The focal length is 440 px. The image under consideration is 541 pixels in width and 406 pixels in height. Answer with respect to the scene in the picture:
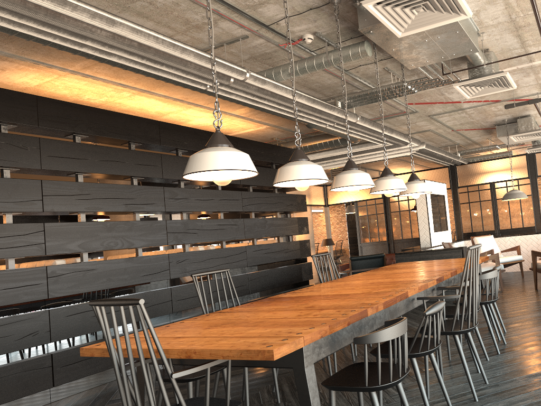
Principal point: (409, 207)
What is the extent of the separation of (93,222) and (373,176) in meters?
9.03

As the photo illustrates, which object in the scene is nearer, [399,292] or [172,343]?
[172,343]

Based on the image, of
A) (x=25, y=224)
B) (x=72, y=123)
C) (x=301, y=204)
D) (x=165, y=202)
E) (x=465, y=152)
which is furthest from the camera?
(x=465, y=152)

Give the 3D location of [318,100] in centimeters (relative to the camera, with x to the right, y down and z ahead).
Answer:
(-105, -122, 504)

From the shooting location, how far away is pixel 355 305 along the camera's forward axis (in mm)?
2503

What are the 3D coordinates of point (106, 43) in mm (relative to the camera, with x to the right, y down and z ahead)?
(-2120, -1148, 3071)

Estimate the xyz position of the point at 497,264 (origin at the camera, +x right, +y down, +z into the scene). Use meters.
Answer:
(1.49, 0.96, 7.44)

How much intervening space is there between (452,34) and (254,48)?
193cm

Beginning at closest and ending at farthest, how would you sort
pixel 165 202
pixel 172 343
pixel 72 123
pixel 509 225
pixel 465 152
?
pixel 172 343 → pixel 72 123 → pixel 165 202 → pixel 465 152 → pixel 509 225

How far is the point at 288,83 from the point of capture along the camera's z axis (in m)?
5.32

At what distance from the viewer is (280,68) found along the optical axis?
14.4ft

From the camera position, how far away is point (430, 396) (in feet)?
10.2

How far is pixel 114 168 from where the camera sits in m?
4.56

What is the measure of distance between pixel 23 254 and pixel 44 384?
113 centimetres

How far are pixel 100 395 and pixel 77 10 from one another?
3.23 meters

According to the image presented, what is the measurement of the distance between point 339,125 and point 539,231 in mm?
6206

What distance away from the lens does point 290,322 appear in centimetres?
218

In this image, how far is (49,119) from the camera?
13.3 ft

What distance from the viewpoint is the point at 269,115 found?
6.57 metres

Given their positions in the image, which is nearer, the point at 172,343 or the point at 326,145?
the point at 172,343

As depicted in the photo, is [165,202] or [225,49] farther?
[165,202]

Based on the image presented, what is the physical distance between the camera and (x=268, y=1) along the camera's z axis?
3.48m

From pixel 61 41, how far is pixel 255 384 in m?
2.98
